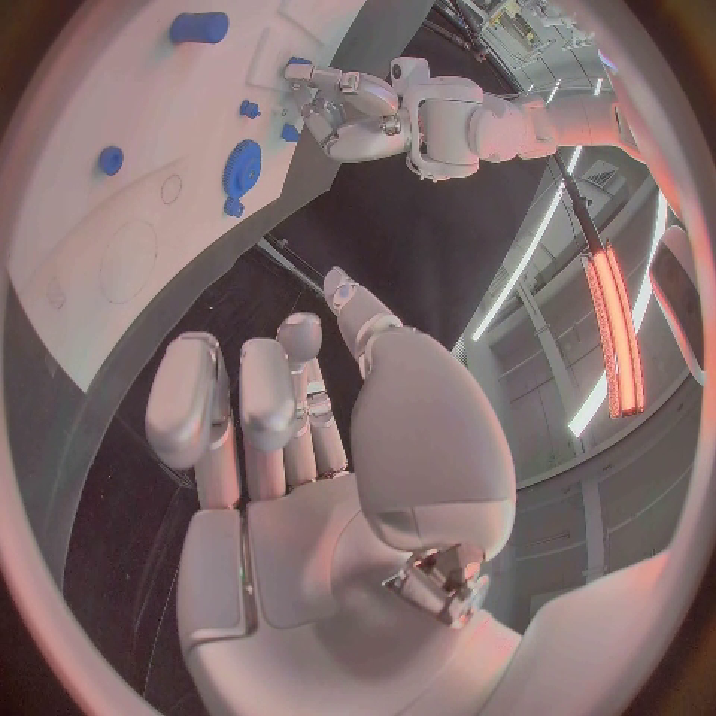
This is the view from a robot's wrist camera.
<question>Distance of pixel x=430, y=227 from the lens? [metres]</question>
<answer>0.950 m</answer>
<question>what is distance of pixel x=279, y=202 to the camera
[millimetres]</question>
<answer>354 mm</answer>
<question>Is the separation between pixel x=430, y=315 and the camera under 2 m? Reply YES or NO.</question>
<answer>YES</answer>
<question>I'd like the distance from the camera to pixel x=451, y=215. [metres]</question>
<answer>0.905 m</answer>
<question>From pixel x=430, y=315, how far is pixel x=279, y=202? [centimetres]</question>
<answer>110.3 cm</answer>
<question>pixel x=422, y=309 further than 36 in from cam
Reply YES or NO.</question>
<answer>YES</answer>
